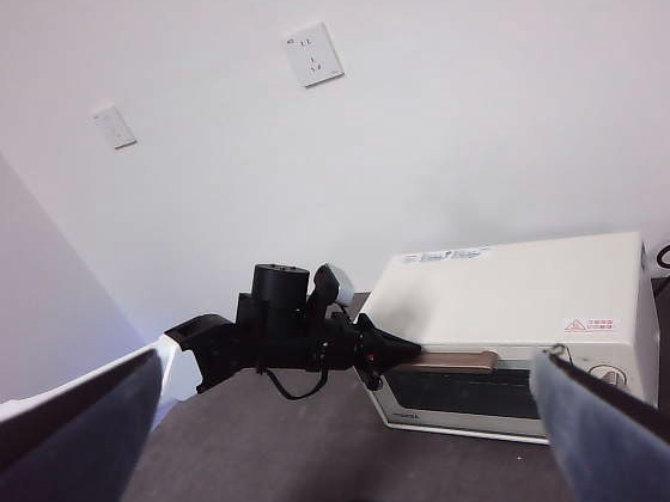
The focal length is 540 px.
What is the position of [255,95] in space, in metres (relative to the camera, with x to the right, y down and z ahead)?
(-0.148, -0.292, 1.019)

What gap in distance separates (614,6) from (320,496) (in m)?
0.776

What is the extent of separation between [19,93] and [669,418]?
1478mm

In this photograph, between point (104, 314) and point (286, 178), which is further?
point (104, 314)

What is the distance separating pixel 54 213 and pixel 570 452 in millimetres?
1630

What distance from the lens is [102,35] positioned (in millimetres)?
1089

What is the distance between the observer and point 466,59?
81.1 centimetres

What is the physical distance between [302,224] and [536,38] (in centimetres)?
58.5

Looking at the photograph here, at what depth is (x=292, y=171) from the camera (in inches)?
42.77

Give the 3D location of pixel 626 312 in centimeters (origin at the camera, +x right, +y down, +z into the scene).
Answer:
(31.0, 6.6, 56.5)

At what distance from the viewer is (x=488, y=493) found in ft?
2.222

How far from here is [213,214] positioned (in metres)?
1.256

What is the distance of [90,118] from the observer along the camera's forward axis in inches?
48.80

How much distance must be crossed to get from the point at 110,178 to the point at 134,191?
0.223 ft

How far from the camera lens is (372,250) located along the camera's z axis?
3.638 feet

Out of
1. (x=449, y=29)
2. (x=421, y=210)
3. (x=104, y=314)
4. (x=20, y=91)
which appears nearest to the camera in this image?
(x=449, y=29)

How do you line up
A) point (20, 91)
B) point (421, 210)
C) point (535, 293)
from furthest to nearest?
point (20, 91)
point (421, 210)
point (535, 293)

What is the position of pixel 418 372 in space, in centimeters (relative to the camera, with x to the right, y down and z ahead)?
(10.9, 16.0, 70.3)

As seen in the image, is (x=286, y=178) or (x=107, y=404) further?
(x=286, y=178)

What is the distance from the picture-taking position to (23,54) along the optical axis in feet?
3.954

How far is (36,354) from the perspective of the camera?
1466 millimetres

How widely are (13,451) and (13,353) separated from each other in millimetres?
1568

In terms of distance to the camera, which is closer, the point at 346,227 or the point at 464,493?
the point at 464,493
